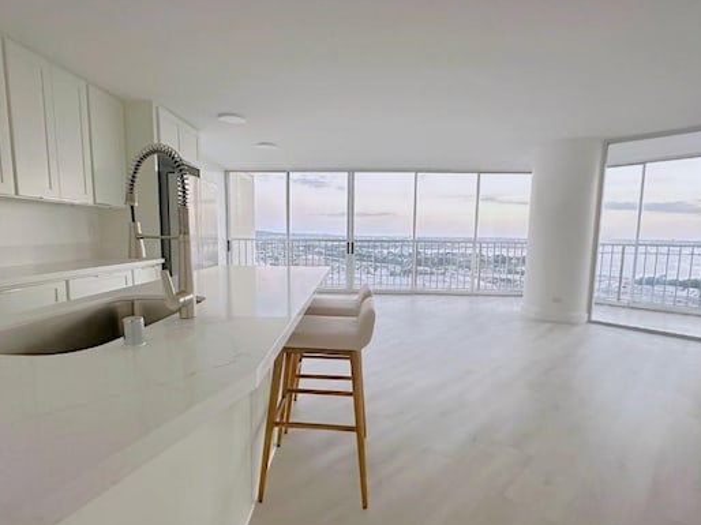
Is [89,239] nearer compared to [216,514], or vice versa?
[216,514]

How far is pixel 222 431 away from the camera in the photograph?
46.8 inches

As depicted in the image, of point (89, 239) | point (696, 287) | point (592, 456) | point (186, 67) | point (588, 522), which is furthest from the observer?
point (696, 287)

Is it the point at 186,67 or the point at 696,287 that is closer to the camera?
the point at 186,67

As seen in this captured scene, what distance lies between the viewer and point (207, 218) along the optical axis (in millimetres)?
4603

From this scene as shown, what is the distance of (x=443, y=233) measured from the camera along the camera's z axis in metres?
6.86

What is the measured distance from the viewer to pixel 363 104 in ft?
11.1

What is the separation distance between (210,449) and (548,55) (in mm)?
2833

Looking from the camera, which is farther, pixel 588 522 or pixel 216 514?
pixel 588 522

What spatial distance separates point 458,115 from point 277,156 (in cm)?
290

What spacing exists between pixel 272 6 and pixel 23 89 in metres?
1.75

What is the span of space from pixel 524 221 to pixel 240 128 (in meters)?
5.01

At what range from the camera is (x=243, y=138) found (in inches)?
181

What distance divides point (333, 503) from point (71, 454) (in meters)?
1.43

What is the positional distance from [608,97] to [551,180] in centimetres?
158

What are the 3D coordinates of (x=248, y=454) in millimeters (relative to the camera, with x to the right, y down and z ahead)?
(-415, 782, 1504)

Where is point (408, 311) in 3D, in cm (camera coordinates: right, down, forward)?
(80, 69, 527)

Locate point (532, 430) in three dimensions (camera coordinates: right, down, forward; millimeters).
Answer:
(1050, 973, 2203)

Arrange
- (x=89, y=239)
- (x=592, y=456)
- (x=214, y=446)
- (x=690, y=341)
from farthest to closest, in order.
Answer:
(x=690, y=341) > (x=89, y=239) > (x=592, y=456) > (x=214, y=446)

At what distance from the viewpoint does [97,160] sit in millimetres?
3073

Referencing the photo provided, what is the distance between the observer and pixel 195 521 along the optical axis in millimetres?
1007

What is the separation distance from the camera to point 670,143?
4.80 meters

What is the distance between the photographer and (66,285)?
95.9 inches
